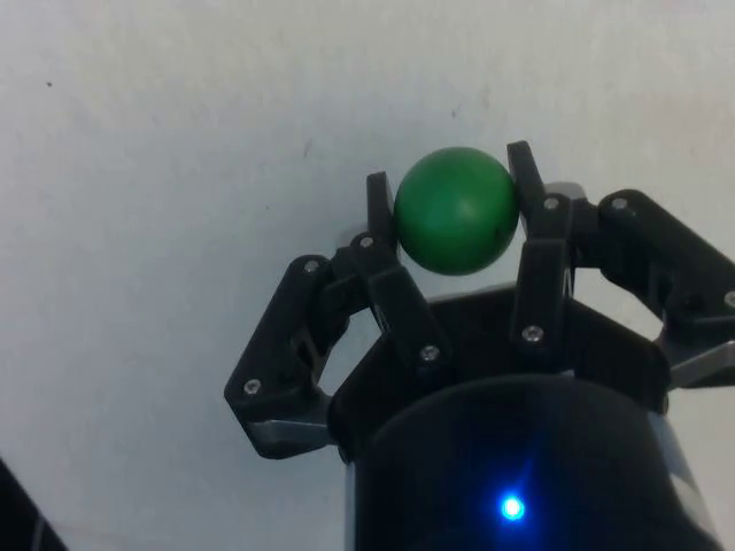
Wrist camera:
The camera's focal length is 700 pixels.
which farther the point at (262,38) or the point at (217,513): The point at (217,513)
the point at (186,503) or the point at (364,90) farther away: The point at (186,503)
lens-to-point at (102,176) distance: 40 centimeters
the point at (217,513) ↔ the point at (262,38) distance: 37 centimeters
